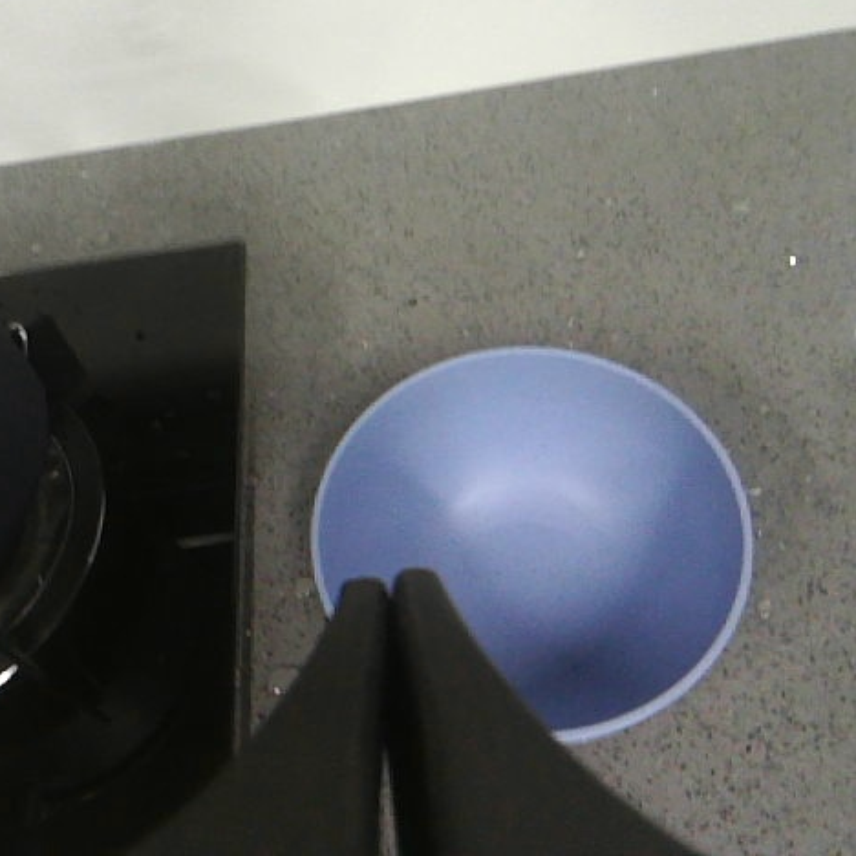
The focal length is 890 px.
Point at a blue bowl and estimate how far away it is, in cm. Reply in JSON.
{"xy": [575, 503], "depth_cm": 38.2}
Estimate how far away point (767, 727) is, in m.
0.333
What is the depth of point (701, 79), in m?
0.545
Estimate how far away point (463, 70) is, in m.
0.567
